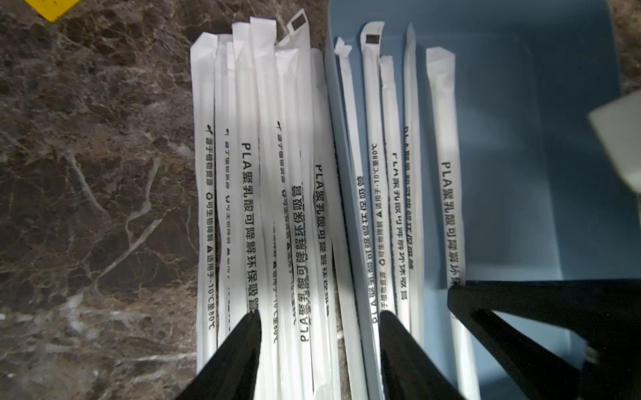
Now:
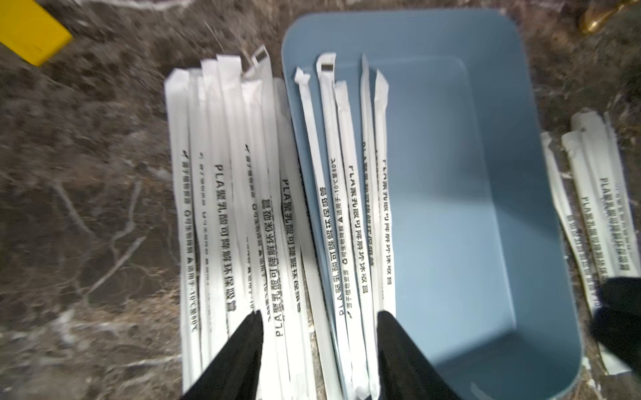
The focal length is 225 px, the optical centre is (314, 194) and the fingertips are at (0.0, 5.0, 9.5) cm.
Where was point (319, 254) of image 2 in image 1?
[353, 252]
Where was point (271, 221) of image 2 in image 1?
[301, 211]
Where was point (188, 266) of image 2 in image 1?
[207, 255]
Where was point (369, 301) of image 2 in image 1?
[407, 309]
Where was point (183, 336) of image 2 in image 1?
[199, 333]
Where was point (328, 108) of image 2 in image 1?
[370, 86]
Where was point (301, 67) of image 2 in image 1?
[343, 37]
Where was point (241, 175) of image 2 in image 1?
[271, 157]
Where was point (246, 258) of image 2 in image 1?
[272, 251]
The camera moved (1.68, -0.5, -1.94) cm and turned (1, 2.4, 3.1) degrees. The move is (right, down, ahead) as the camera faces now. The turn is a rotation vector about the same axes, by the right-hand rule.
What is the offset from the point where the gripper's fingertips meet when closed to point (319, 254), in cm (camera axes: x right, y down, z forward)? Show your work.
In image 1: (353, 252)
Lens distortion: small
Corrected for the turn = (353, 252) rotated by (-1, -2.4, -3.1) degrees = (347, 254)
Shift in x = 347 - 319 = 28 px
Pixels from centre = 347 - 314 = 33 px
Depth = (focal length * move right - pixels from centre * move ahead) / shift = (225 * 1.68 - 33 * (-1.94)) / 28 = (378 - (-64.02)) / 28 = 442.02 / 28 = 15.8 cm
Right of the camera ≈ 0.3 cm
Down from the camera ≈ 4.0 cm
From the fingertips = (right, down, depth) - fingertips = (0.3, 4.0, 15.8) - (0.0, 5.0, 9.5) = (0.3, -1.0, 6.3) cm
Between the fingers? no
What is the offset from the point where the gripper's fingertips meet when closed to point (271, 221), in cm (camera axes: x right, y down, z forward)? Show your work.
In image 1: (301, 211)
Lens distortion: small
Corrected for the turn = (301, 211) rotated by (-1, -2.4, -3.1) degrees = (293, 216)
Shift in x = 293 - 271 = 22 px
Pixels from centre = 293 - 314 = -21 px
Depth = (focal length * move right - pixels from centre * move ahead) / shift = (225 * 1.68 - (-21) * (-1.94)) / 22 = (378 - 40.74) / 22 = 337.26 / 22 = 15.3 cm
Right of the camera ≈ -3.0 cm
Down from the camera ≈ 1.7 cm
From the fingertips = (right, down, depth) - fingertips = (-3.0, 1.7, 15.3) - (0.0, 5.0, 9.5) = (-3.0, -3.3, 5.8) cm
Between the fingers? no
